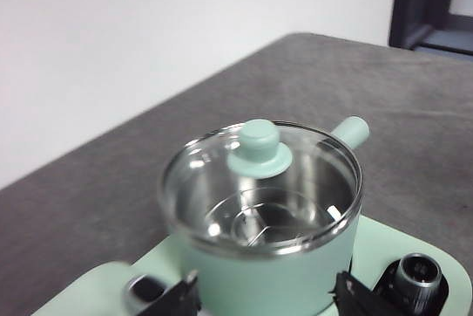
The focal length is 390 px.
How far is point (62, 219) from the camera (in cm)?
49.7
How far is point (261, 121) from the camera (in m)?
0.293
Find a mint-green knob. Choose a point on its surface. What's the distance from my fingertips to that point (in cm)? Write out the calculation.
Where the fingertips would meet: pixel (271, 286), depth ≈ 12.3 cm
Mint-green knob: pixel (262, 157), depth ≈ 28.7 cm
Forward = object depth - fingertip depth = 28.7 - 12.3 = 16.4 cm
Right of the fingertips ≈ -0.5 cm
Down from the fingertips ≈ -5.4 cm
Straight-line distance = √(forward² + right² + down²) = √(16.4² + (-0.5)² + (-5.4)²) = 17.3 cm
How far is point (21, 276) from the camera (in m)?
0.432
